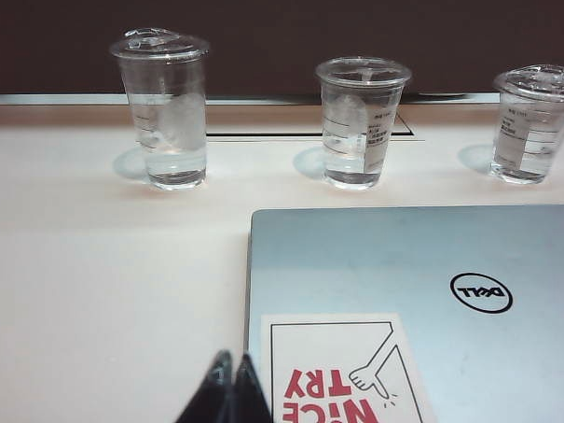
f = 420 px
The approach-axis offset between the TCP and the laptop seen at (408, 282) is 179 millimeters.
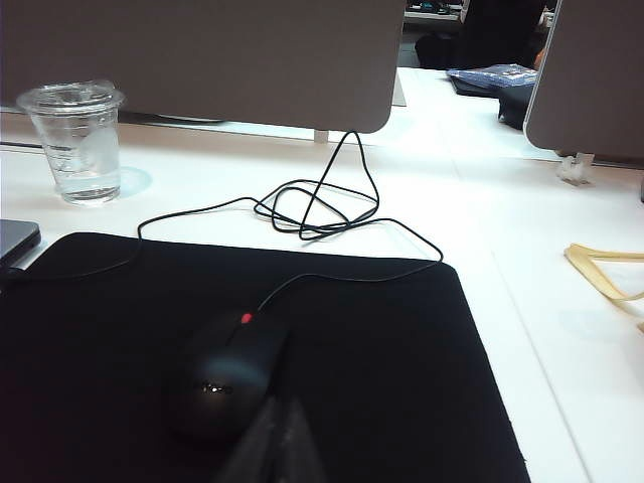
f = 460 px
The approach-axis offset between the TCP and the black mouse seen at (226, 372) is 122 millimeters.
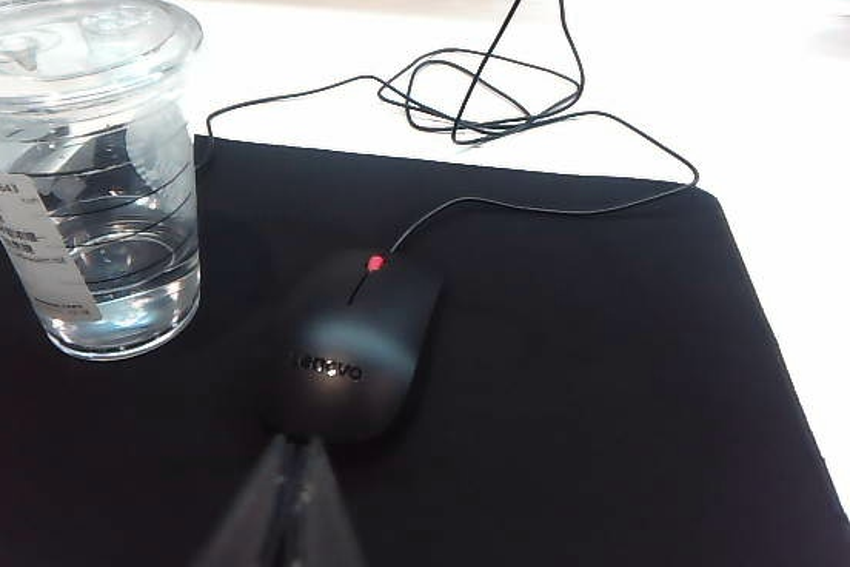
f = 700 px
The approach-axis offset between the TCP and the coffee cup is 137 millimeters.
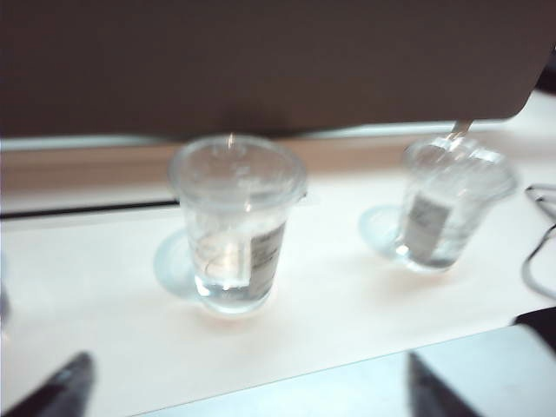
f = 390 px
The approach-axis offset between the TCP and the laptop lid is 103 millimeters.
